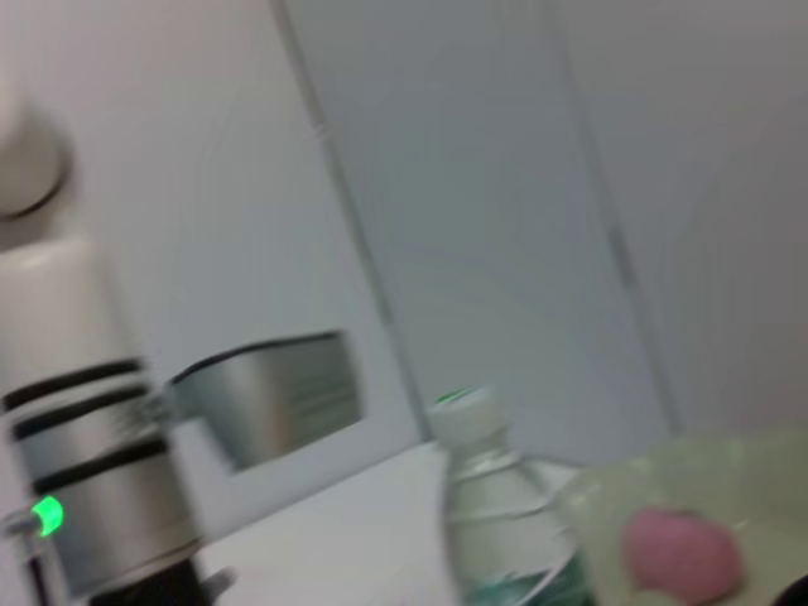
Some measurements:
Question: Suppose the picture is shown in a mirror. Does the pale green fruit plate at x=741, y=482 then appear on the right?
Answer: no

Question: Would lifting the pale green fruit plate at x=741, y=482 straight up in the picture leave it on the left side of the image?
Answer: no

